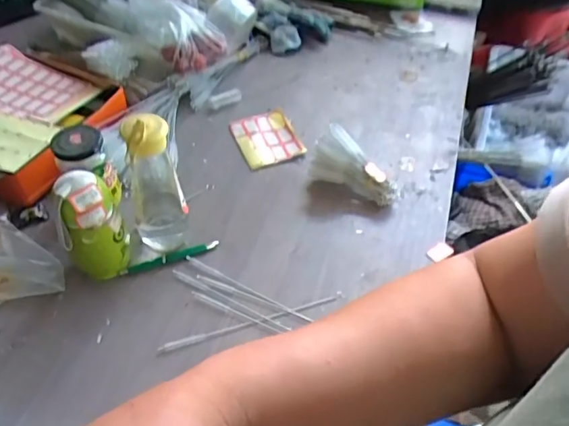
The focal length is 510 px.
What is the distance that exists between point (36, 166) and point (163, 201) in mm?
185

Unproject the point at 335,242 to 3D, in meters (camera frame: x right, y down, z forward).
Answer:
(0.071, 0.041, 0.715)

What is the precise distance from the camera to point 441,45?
1.07 metres

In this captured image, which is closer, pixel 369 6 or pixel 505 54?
pixel 369 6

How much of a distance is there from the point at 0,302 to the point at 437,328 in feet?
1.87

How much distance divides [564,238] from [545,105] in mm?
1514

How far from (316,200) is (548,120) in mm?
1162

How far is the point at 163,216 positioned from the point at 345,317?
45.4cm

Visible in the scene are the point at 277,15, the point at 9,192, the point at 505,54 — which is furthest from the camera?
the point at 505,54

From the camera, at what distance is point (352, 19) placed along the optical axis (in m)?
1.08

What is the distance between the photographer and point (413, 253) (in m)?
0.73

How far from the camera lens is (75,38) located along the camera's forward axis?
102.4 cm

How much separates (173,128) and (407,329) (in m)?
0.66

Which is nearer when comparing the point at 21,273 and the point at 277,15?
the point at 21,273

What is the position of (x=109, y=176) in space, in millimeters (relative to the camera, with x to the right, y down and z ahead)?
(-243, -51, 711)

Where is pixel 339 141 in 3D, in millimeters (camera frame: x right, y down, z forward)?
(81, -104, 754)

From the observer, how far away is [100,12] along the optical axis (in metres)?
0.97

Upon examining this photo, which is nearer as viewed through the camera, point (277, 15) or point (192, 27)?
point (192, 27)

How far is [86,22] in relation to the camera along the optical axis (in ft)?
3.19

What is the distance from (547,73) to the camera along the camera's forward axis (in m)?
1.22

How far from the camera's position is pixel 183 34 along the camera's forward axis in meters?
0.90

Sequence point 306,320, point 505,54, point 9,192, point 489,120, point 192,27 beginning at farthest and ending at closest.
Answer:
point 489,120 → point 505,54 → point 192,27 → point 9,192 → point 306,320

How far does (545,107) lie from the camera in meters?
1.58
